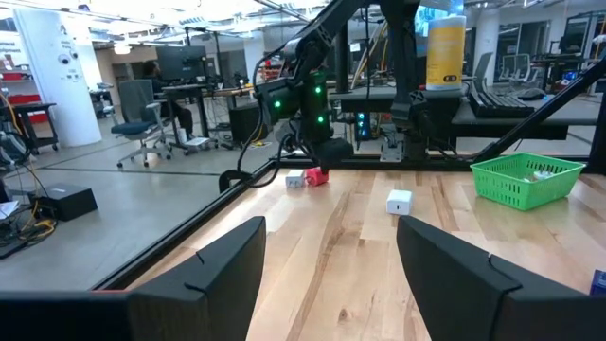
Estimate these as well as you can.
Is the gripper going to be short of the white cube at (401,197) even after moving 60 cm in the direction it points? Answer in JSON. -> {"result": false}
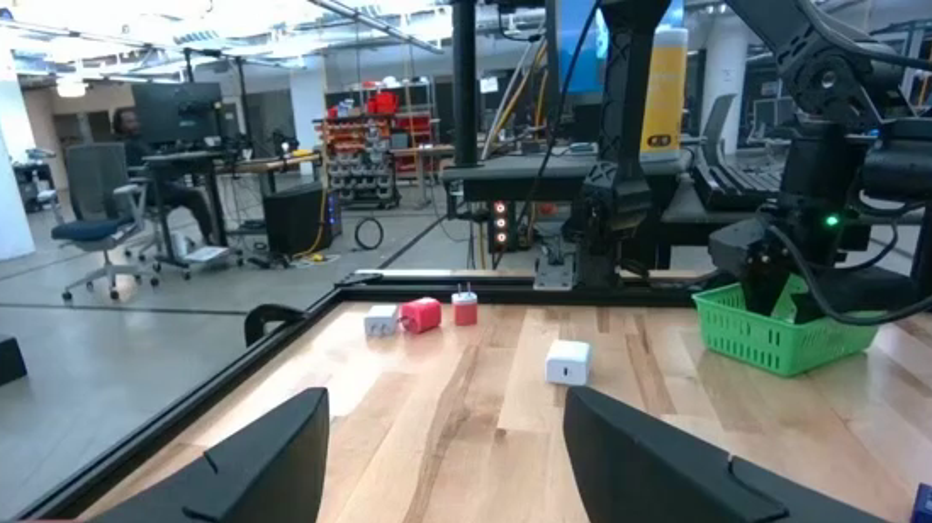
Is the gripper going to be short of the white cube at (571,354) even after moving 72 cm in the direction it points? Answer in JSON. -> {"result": false}
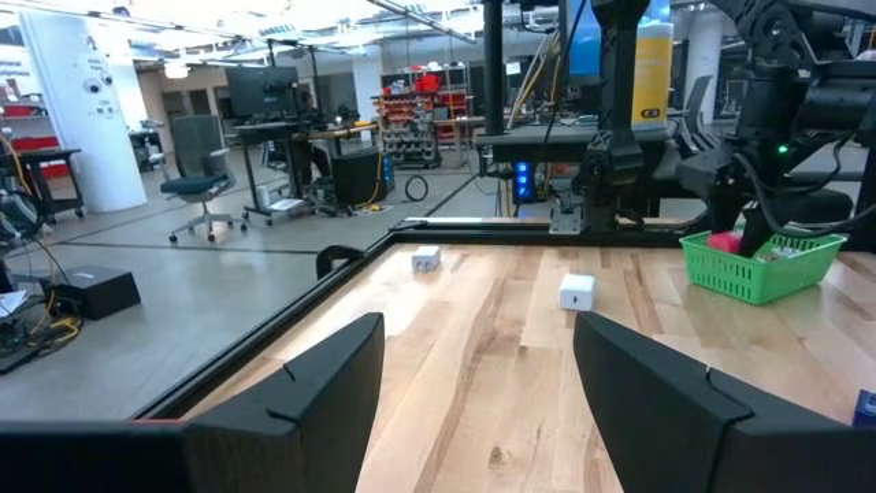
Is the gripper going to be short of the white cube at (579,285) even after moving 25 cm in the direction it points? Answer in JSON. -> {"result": true}
